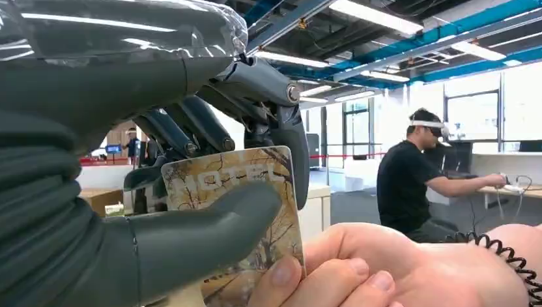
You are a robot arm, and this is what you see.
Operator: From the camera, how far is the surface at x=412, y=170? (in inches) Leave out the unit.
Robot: 63.2
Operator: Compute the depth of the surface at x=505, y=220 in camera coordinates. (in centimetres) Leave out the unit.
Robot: 190.4
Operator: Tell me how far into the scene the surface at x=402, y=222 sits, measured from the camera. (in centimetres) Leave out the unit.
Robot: 167.5
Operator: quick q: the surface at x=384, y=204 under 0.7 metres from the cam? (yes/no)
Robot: no
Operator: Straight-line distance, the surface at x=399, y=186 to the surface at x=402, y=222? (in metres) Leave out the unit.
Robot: 0.223
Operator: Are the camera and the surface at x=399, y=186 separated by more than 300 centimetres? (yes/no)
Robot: no
